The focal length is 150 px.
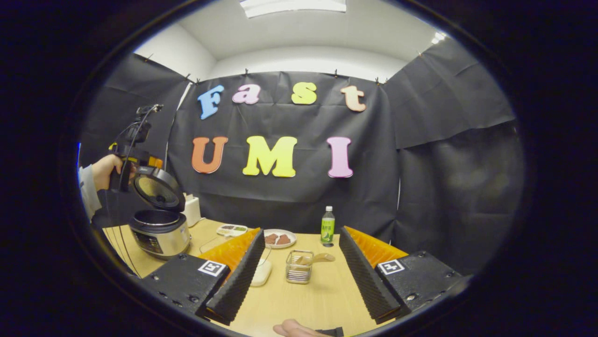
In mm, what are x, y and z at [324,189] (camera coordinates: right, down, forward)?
(154, 128, 921)

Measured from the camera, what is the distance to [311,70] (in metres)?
1.09

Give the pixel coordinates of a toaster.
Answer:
[190,210]

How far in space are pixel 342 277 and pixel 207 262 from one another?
1.590 ft

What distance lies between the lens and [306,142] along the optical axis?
982 millimetres

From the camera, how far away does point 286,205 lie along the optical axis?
3.016 ft

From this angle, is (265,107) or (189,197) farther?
(265,107)

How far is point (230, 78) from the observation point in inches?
39.45

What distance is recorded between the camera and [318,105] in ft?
3.30

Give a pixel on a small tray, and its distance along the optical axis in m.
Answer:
[231,229], 0.715 m

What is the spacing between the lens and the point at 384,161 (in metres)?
0.92

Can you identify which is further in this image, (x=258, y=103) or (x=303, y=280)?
(x=258, y=103)

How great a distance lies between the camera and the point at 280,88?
39.54 inches

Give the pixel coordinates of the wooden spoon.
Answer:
(317, 257)

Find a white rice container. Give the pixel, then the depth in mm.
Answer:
(259, 273), 328 mm

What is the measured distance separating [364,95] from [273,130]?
2.625 ft

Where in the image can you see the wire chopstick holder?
(299, 273)

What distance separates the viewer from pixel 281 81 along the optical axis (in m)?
1.01

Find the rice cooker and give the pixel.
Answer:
[159,233]

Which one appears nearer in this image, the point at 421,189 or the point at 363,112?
the point at 421,189

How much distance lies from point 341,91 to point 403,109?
51.1cm

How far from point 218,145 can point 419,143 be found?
1349 mm

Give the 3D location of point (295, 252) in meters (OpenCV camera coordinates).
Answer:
(-0.013, 0.293, 0.415)
